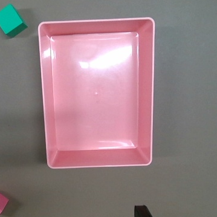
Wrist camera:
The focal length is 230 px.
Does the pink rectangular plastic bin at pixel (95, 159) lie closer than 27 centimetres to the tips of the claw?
Nope.
